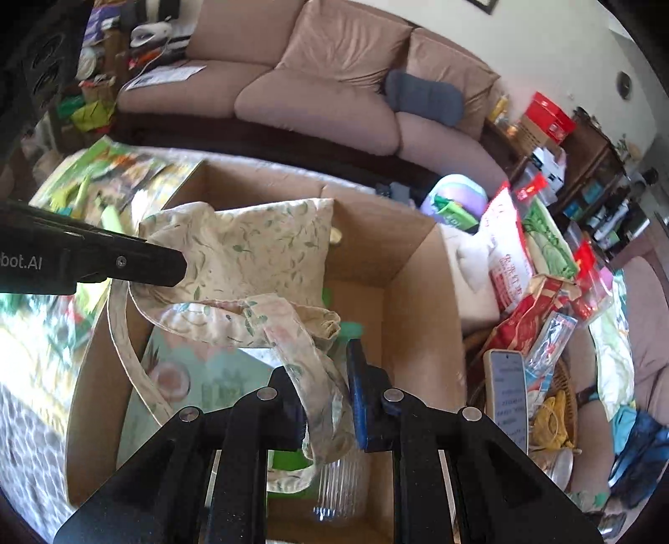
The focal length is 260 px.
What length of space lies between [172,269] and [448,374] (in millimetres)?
213

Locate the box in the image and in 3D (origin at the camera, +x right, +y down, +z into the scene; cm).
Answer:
[410,293], at (9.8, 1.8, 29.9)

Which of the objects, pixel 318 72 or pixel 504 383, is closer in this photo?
pixel 504 383

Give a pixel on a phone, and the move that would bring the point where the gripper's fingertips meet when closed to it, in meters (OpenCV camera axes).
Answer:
(507, 397), offset (0.201, 0.098, 0.087)

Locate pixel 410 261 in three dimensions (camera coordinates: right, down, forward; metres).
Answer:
(0.104, -0.022, 0.316)

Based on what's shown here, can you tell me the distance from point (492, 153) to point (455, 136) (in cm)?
29.8

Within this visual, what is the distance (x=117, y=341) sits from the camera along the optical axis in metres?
0.094

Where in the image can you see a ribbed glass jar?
(343, 481)

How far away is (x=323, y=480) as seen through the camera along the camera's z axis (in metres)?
0.228

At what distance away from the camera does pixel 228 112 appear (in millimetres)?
764

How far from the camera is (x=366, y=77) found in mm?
976

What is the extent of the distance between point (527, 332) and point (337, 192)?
298 mm

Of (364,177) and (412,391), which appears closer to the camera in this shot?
(412,391)

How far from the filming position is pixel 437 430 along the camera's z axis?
6.4 centimetres

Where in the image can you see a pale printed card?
[200, 376]

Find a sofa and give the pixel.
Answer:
(317, 104)

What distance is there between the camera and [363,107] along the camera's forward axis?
84.7 centimetres

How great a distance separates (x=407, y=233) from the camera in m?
0.286

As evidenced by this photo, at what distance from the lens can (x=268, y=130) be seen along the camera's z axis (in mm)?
832

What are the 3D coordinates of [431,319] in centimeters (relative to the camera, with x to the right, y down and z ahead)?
(10.3, 4.1, 24.1)

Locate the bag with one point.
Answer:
(250,250)
